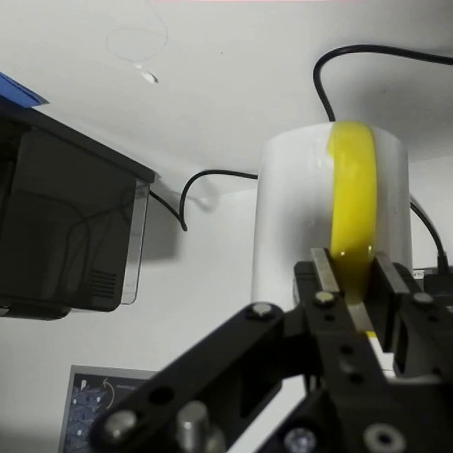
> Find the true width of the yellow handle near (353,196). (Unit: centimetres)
~1.6 centimetres
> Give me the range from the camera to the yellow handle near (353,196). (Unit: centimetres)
~15.9 centimetres
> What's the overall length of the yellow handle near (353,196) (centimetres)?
~7.2 centimetres
